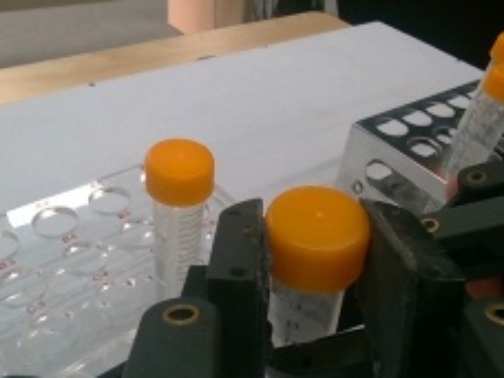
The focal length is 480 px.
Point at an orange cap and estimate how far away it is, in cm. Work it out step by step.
Location: (317, 217)
Opposite edges: (270, 238), (368, 238)
Apparent size = 368 − 270 = 98 px
True size ≈ 2.0 cm
Distance = focal length × true size ÷ apparent size = 480 × 2.0 ÷ 98 = 9.8 cm
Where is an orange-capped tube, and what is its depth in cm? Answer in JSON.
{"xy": [180, 160], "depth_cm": 14.4}
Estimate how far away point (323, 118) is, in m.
0.42
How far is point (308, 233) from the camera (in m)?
0.10
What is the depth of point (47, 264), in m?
0.17
